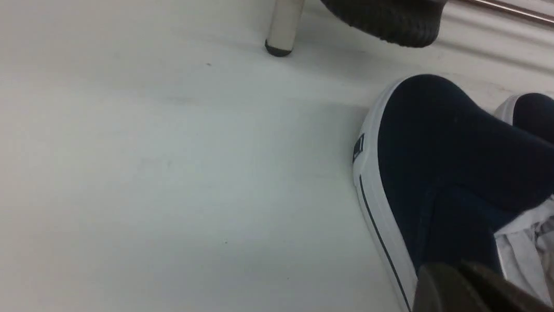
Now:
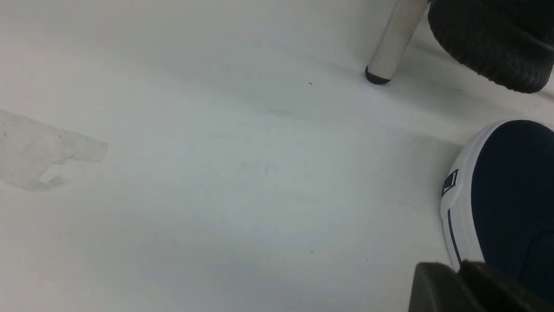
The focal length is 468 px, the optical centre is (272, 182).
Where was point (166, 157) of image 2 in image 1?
[55, 167]
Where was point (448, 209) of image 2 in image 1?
[359, 175]
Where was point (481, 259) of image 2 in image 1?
[392, 220]
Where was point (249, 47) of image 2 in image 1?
[138, 34]
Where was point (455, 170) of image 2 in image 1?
[361, 135]
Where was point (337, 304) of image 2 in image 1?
[256, 292]
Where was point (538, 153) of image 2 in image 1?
[437, 106]
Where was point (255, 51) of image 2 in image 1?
[146, 37]
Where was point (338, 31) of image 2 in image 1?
[234, 6]
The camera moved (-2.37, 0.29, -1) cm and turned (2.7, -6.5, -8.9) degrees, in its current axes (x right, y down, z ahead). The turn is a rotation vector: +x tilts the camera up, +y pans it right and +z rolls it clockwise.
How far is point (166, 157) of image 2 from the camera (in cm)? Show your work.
Match in image 1: (55, 167)
Lens distortion: small
Corrected for the turn = (55, 167) rotated by (-2.7, 6.5, 8.9) degrees = (120, 161)
Parallax in x = 120 - 166 = -46 px
Pixels from centre = 120 - 272 = -152 px
Depth = (focal length * move right - pixels from centre * move ahead) / parallax = (468 * (-2.37) - (-152) * (-1)) / (-46) = (-1109.16 - 152) / (-46) = -1261.16 / (-46) = 27.4 cm
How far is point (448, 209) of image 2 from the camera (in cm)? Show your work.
Match in image 1: (359, 175)
Lens distortion: small
Corrected for the turn = (359, 175) rotated by (-2.7, 6.5, 8.9) degrees = (414, 215)
Parallax in x = 414 - 448 = -34 px
Pixels from centre = 414 - 272 = 142 px
Depth = (focal length * move right - pixels from centre * move ahead) / parallax = (468 * (-2.37) - 142 * (-1)) / (-34) = (-1109.16 - (-142)) / (-34) = -967.16 / (-34) = 28.4 cm
